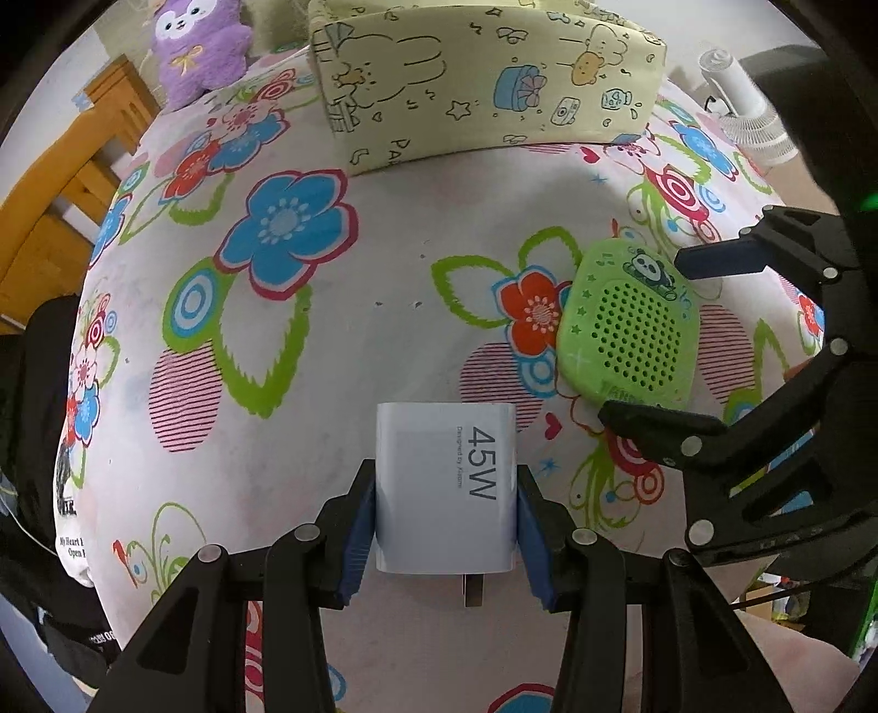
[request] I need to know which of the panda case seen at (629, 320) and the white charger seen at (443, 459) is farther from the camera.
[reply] The panda case is the more distant one.
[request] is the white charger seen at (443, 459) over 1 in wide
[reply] Yes.
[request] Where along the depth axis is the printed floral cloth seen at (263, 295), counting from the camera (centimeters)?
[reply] Around 14.3 cm.
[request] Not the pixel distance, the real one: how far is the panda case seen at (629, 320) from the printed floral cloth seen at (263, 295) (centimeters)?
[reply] roughly 17.1 cm
